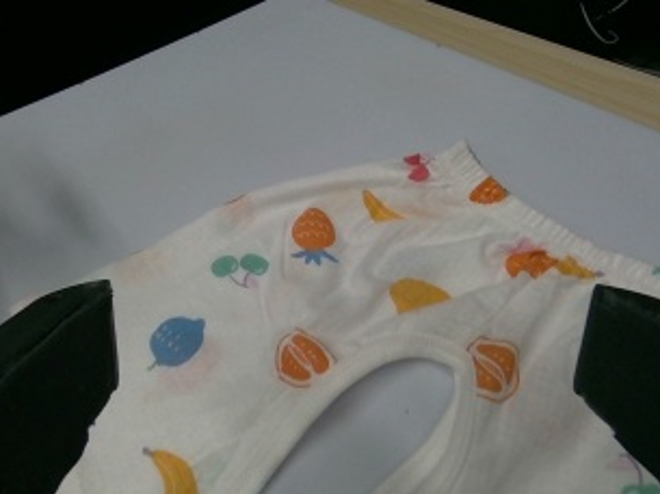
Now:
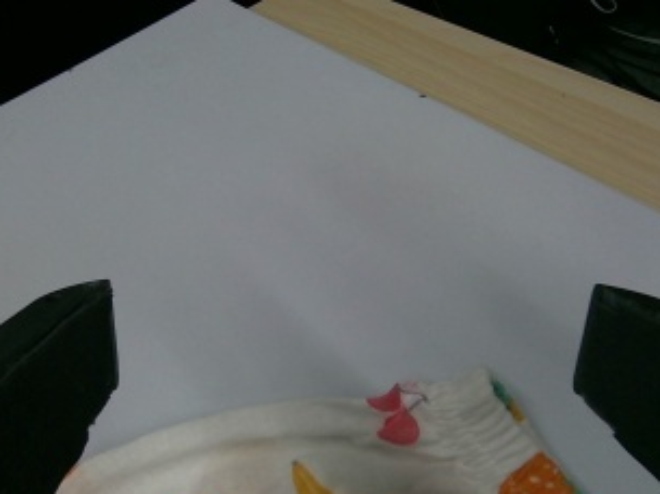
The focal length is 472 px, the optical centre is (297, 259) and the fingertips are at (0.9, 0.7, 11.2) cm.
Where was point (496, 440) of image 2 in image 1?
[469, 172]
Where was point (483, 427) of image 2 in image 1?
[462, 167]
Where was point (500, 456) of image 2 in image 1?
[471, 180]
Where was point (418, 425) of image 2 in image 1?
[429, 171]
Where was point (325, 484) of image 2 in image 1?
[380, 199]
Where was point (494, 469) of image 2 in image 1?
[466, 188]
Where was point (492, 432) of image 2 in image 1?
[467, 168]
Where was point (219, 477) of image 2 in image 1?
[322, 200]
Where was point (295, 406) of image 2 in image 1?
[362, 167]
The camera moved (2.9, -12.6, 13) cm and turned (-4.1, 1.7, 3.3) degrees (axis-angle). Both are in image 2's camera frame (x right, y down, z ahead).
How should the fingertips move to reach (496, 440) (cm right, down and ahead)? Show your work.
Match in image 1: (469, 172)
Lens distortion: small
With the camera's turn undone = (469, 172) rotated by (4.1, -1.7, -3.3) degrees = (450, 128)
Parallax in y = 128 - 440 = -312 px
Pixels from centre = 128 - 259 = -131 px
Depth = (focal length * move down - pixels from centre * move ahead) / parallax = (472 * (-12.6) - (-131) * 13) / (-312) = (-5947.2 - (-1703)) / (-312) = -4244.2 / (-312) = 13.6 cm
Right of the camera = (x - centre x) * depth / focal length = (496 - 297) * 13.6 / 472 = 5.7 cm
Down from the camera = (y - centre y) * depth / focal length = (440 - 259) * 13.6 / 472 = 5.2 cm
From the fingertips = (right, down, depth) - fingertips = (5.7, 5.2, 13.6) - (0.9, 0.7, 11.2) = (4.8, 4.5, 2.4) cm
Would closing now pinch that exact spot? no
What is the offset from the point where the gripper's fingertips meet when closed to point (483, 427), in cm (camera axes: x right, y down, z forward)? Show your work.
Match in image 1: (462, 167)
Lens distortion: small
With the camera's turn undone = (462, 167) rotated by (4.1, -1.7, -3.3) degrees = (443, 123)
Parallax in y = 123 - 427 = -304 px
Pixels from centre = 123 - 259 = -136 px
Depth = (focal length * move down - pixels from centre * move ahead) / parallax = (472 * (-12.6) - (-136) * 13) / (-304) = (-5947.2 - (-1768)) / (-304) = -4179.2 / (-304) = 13.7 cm
Right of the camera = (x - centre x) * depth / focal length = (483 - 297) * 13.7 / 472 = 5.4 cm
Down from the camera = (y - centre y) * depth / focal length = (427 - 259) * 13.7 / 472 = 4.9 cm
From the fingertips = (right, down, depth) - fingertips = (5.4, 4.9, 13.7) - (0.9, 0.7, 11.2) = (4.5, 4.2, 2.5) cm
Would closing now pinch that exact spot? no
